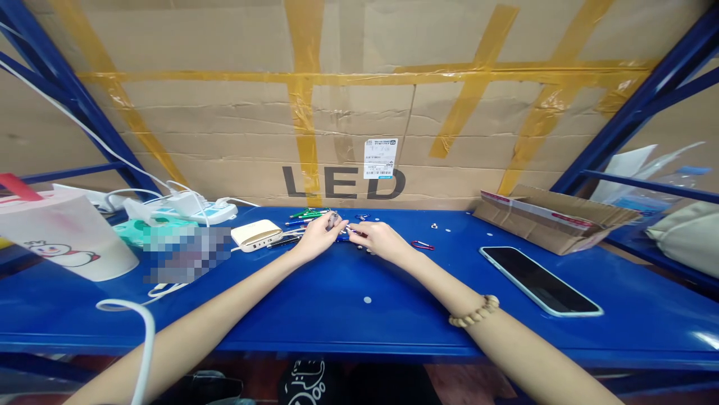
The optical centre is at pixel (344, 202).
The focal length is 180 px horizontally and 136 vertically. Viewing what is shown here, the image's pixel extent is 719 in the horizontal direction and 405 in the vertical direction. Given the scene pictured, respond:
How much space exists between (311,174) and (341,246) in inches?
10.30

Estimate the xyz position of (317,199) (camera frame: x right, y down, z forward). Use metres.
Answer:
(-0.082, -0.013, 0.529)

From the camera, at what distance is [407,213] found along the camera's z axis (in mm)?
515

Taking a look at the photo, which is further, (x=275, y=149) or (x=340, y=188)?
(x=340, y=188)

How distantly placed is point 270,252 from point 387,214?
1.050 feet

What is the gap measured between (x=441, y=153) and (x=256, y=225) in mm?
481

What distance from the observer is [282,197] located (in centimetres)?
53.2

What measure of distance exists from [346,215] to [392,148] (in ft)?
0.84

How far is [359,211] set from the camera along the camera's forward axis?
1.729 ft

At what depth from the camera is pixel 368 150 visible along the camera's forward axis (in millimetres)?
424

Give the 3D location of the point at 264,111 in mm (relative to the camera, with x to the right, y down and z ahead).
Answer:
(-171, -257, 376)

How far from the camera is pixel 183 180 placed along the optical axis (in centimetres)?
49.6

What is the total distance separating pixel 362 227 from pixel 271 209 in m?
0.38

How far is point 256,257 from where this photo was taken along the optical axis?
14.25 inches

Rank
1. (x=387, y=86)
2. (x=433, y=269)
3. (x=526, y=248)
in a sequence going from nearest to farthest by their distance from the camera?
(x=433, y=269), (x=387, y=86), (x=526, y=248)

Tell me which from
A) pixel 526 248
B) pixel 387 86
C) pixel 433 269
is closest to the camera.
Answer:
pixel 433 269

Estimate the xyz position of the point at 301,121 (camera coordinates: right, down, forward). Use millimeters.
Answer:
(-96, -235, 388)

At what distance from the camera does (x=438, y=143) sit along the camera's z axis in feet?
1.33

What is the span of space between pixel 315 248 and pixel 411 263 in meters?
0.14

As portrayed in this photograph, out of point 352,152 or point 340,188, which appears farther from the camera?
point 340,188

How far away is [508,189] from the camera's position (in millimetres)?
489

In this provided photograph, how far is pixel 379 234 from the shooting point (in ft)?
0.91

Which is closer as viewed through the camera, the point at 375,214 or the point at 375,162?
the point at 375,162
